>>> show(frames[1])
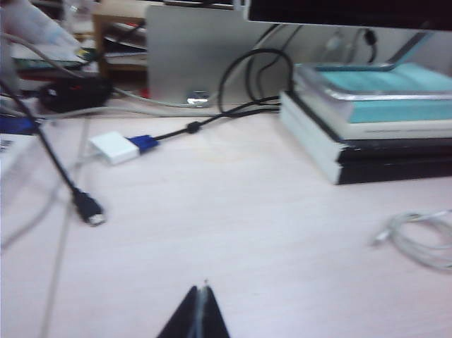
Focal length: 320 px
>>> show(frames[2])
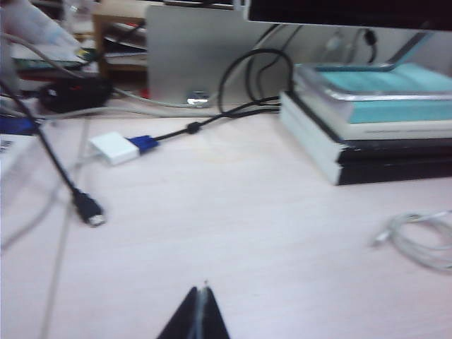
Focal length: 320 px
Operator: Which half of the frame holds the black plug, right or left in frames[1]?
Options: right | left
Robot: left
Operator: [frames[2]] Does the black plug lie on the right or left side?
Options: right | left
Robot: left
